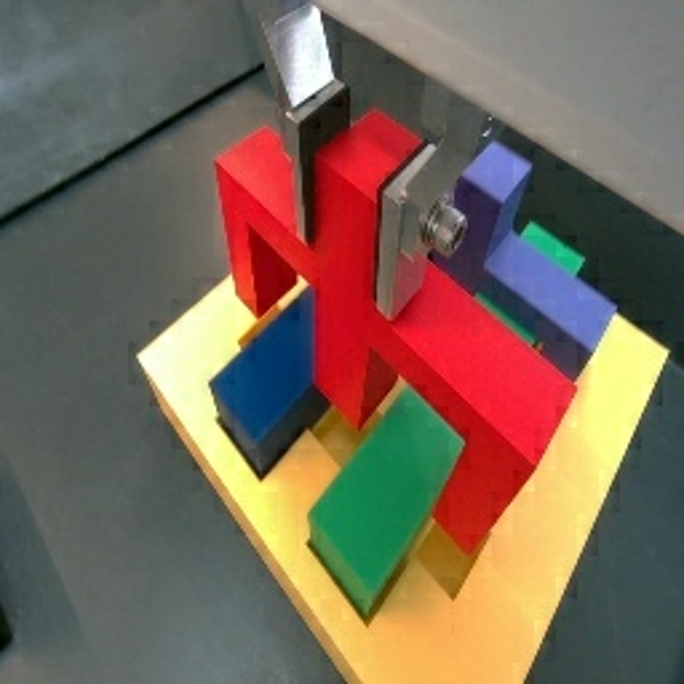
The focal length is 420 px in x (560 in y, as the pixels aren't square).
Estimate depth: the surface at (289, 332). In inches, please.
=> 8.8 inches, roughly.
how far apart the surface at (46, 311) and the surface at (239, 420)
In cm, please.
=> It comes to 23.0 centimetres.
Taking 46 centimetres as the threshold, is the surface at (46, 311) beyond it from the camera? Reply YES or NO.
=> NO
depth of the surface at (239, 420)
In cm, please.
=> 19.9 centimetres, roughly.
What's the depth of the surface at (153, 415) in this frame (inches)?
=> 11.4 inches.
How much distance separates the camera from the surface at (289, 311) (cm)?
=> Its depth is about 22.9 centimetres.
